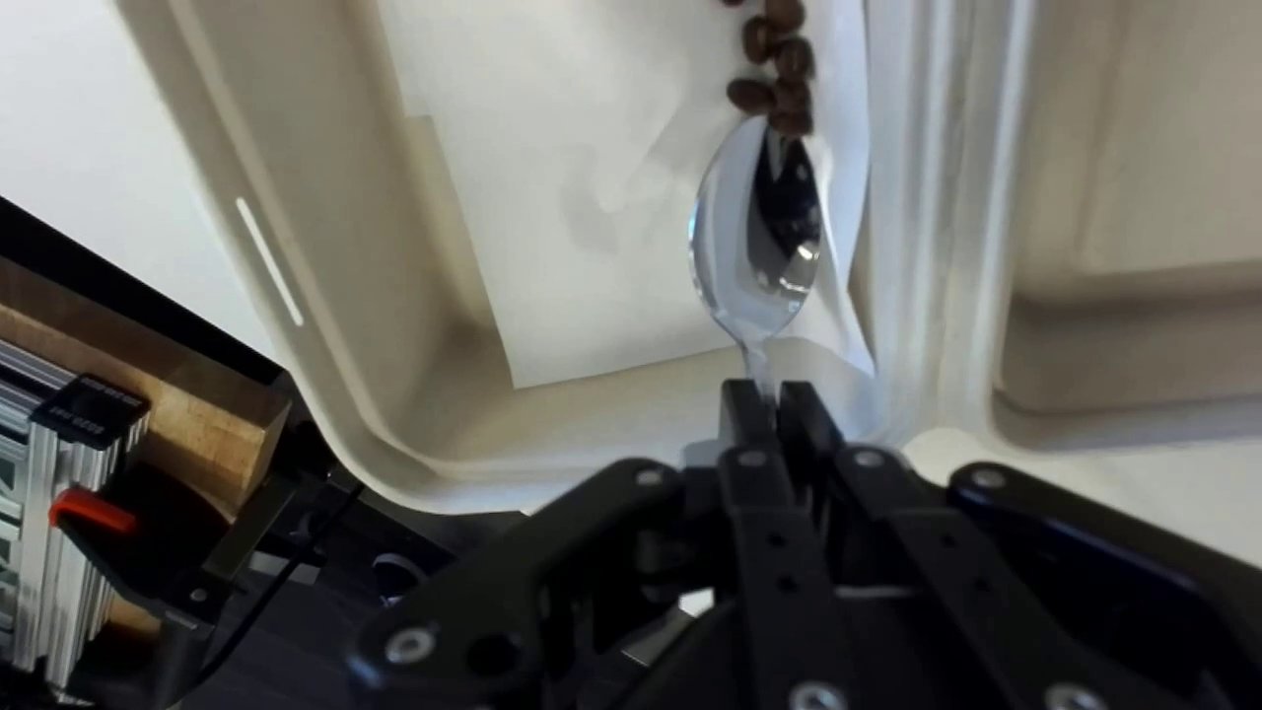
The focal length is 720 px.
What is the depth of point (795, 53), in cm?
16.8
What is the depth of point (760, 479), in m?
0.121
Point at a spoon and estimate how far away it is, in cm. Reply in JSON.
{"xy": [754, 262], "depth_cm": 17.9}
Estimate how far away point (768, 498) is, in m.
0.113
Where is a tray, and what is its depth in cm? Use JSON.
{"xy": [562, 409], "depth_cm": 22.3}
